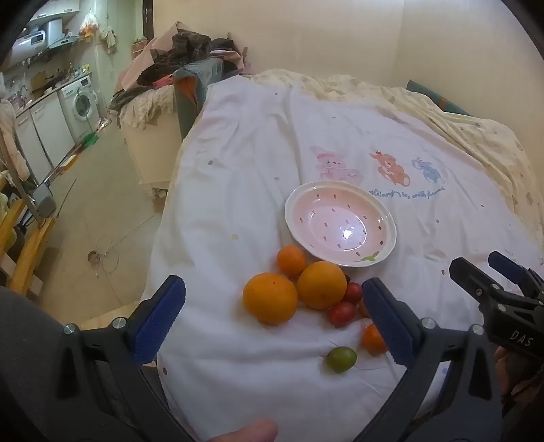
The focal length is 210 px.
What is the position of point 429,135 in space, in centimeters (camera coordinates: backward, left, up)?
(-68.9, -69.8, 37.1)

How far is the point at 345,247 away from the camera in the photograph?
1.071 feet

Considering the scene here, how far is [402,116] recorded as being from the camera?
80.8 centimetres

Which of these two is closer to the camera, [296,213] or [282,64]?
[296,213]

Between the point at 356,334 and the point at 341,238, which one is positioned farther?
the point at 341,238

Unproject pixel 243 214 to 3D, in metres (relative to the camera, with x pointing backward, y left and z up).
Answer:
(-0.332, 0.048, 0.007)

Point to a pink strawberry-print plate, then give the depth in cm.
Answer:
(387, 217), 34.8 cm

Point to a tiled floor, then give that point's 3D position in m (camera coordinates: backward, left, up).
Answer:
(102, 190), at (-1.084, 1.185, 0.194)

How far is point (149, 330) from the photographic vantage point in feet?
0.212

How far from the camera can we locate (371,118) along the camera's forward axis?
0.725 meters

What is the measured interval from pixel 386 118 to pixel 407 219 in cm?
63.4

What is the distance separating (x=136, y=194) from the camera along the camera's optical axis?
41.75 inches

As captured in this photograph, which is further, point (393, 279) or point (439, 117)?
point (439, 117)

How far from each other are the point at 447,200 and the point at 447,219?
0.260 ft

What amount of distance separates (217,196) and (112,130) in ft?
8.118

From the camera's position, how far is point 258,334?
0.211 metres

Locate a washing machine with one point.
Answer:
(80, 101)

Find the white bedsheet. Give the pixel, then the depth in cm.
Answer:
(244,163), 42.2 cm

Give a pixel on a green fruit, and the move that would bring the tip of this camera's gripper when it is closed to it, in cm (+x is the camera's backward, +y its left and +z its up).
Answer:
(341, 358), offset (-4.9, -7.4, -11.6)

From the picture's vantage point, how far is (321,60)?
1340 mm

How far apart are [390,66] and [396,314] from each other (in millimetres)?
2155

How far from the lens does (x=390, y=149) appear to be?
0.563 metres
